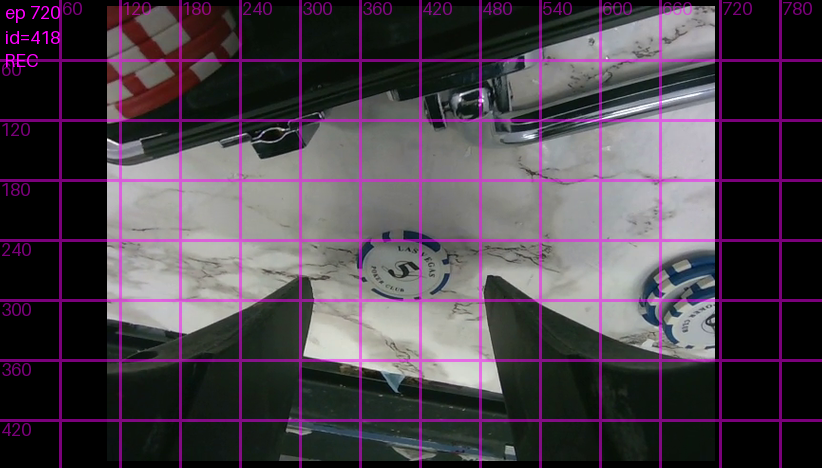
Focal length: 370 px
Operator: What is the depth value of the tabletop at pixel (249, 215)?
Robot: 14.8 cm
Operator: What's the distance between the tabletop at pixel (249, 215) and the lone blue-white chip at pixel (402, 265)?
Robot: 6.5 cm
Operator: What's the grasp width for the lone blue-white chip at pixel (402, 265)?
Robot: 4.0 cm
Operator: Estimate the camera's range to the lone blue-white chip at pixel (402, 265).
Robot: 16.0 cm
